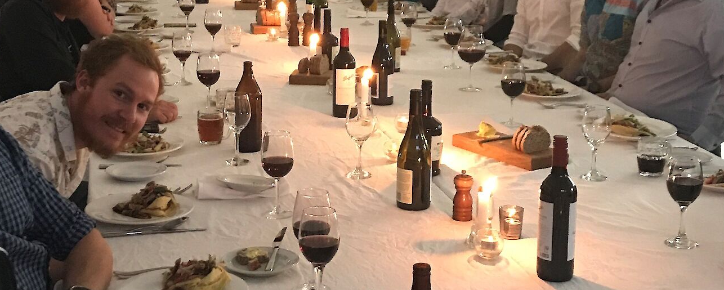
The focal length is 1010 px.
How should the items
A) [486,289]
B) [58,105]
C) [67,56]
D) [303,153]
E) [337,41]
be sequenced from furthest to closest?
[337,41]
[67,56]
[303,153]
[58,105]
[486,289]

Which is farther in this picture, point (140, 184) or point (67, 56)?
point (67, 56)

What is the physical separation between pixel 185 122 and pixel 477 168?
3.13ft

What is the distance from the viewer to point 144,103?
2.23 meters

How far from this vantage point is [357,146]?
2596mm

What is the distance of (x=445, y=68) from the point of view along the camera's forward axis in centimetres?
388

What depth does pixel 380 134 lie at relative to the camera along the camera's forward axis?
2.78m

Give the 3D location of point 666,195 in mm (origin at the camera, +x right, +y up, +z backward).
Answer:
(672, -112, -2247)

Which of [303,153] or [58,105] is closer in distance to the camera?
[58,105]

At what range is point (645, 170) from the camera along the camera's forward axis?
241cm

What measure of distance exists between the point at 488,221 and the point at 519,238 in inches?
4.7

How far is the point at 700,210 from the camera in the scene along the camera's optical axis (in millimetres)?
2141

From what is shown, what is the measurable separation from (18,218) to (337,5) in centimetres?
424

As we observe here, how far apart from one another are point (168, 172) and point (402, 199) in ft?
2.03

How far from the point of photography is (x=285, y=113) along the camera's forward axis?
10.2ft

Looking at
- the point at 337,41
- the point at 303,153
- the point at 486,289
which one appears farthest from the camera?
the point at 337,41

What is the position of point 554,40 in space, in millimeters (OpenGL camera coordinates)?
(896, 488, -4727)

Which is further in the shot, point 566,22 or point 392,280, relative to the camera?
point 566,22

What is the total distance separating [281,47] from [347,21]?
2.97 ft

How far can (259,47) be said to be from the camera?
14.4ft

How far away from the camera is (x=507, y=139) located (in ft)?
8.53

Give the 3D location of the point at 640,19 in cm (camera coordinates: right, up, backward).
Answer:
(103, 47, -377)

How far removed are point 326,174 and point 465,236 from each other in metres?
0.55
